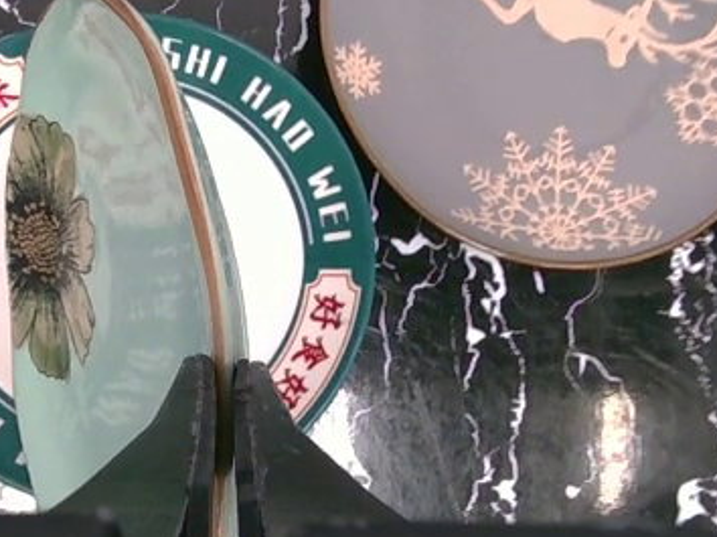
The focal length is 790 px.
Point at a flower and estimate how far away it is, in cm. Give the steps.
Location: (49, 223)
Opposite edges: (50, 122), (50, 377)
Apparent size = 377 − 122 = 255 px
Physical size ≈ 7.1 cm
Distance from the camera = focal length × physical size ÷ apparent size = 790 × 7.1 ÷ 255 = 22.0 cm
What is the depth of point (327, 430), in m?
0.347
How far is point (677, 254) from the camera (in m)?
0.366
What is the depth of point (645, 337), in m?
0.361
